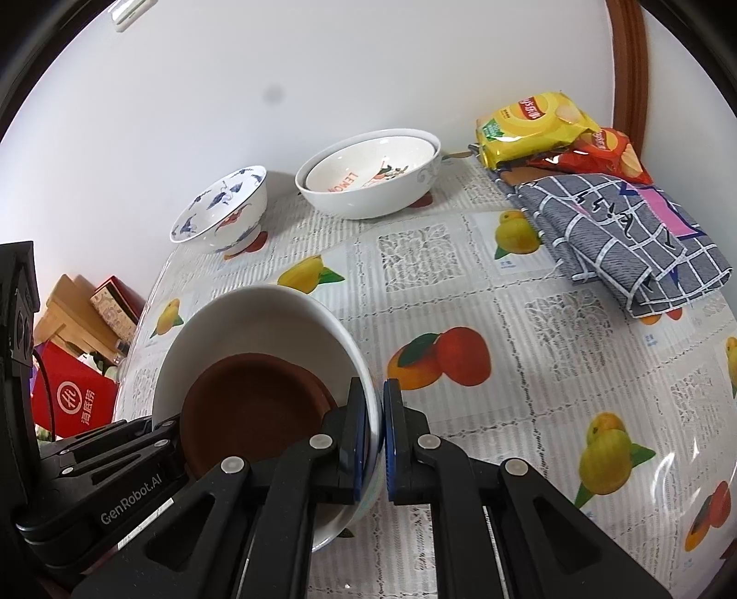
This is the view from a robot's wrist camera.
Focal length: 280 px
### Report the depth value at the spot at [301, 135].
about 386 mm

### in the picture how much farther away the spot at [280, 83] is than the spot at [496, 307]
about 73 mm

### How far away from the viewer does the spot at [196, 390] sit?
about 107 mm

